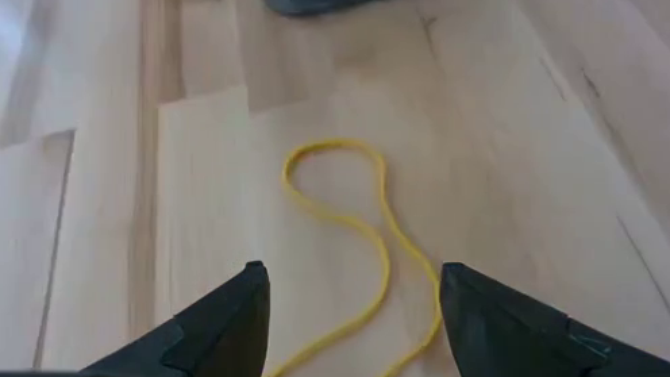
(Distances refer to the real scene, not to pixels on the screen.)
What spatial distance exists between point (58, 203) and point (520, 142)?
0.196 metres

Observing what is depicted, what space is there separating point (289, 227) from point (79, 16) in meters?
0.203

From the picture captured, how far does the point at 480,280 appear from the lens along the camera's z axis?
3.72 inches

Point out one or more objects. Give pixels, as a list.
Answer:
- yellow rubber band [387, 265]

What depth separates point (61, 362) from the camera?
0.490 feet

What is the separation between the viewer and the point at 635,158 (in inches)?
6.41

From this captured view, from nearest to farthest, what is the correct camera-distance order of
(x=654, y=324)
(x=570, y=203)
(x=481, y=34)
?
1. (x=654, y=324)
2. (x=570, y=203)
3. (x=481, y=34)

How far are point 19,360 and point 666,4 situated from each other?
0.990ft

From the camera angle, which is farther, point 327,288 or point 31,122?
point 31,122

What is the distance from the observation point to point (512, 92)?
18.6 centimetres

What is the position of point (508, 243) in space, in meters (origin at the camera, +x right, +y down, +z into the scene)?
(0.059, 0.019, 0.152)

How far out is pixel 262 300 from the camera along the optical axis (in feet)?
0.309

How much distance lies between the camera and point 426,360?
0.136 m

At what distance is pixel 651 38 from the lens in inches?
7.52

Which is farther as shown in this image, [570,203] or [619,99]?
[619,99]

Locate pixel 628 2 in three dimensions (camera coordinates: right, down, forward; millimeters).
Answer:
(132, -84, 204)

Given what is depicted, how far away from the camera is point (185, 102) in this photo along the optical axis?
20.9cm

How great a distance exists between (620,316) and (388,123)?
10.6 cm
